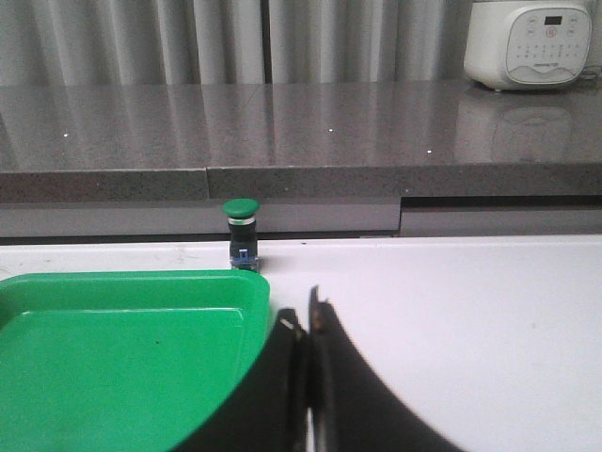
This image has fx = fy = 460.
Q: How far forward along the gripper's axis does the green button at (243,207) sit relative to the gripper's fingertips? In cm, please. Use a full sentence.
A: The green button at (243,207) lies ahead of the gripper tips, along the gripper axis, by 34.6cm.
Q: Which way must you shift to be aligned with the green button at (243,207): left or right? Use a full sentence.
A: Measured against the claw, the green button at (243,207) lies left.
